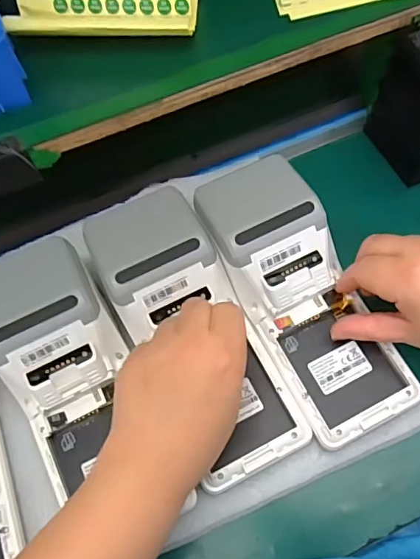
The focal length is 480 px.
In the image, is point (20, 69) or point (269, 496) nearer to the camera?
point (269, 496)

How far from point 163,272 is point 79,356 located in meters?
0.078

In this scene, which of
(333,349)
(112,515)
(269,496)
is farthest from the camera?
(333,349)

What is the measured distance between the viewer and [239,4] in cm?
36.3

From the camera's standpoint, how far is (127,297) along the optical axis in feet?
1.049

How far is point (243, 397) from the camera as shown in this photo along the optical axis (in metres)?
0.325

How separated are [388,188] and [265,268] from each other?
16.5 centimetres

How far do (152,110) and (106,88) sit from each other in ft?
0.118

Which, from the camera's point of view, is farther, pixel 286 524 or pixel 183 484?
pixel 286 524

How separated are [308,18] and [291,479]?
317 millimetres

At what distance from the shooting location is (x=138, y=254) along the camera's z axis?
32.4 centimetres

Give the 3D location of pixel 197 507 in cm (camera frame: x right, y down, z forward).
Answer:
(-0.8, 14.7, 29.7)

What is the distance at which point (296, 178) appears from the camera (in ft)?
1.130

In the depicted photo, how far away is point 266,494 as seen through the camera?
0.300 meters

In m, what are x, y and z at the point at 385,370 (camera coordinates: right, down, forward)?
(0.124, 0.064, 0.322)

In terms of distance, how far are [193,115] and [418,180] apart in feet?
0.704

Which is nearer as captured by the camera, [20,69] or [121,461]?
[121,461]

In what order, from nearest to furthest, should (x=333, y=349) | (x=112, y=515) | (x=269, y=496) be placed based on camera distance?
(x=112, y=515)
(x=269, y=496)
(x=333, y=349)

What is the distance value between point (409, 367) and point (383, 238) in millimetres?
90

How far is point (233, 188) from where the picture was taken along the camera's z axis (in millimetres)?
353

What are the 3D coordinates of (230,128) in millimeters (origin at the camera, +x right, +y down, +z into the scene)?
(21, -145, 482)

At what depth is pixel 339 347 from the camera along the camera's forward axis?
1.095 feet

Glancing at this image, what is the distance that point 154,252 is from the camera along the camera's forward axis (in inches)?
12.72
